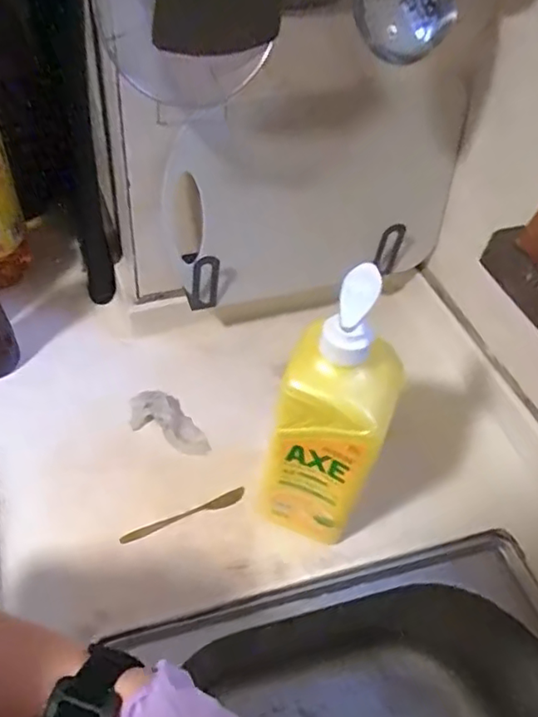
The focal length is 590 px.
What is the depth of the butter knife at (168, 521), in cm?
59.2
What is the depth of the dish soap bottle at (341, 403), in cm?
48.4
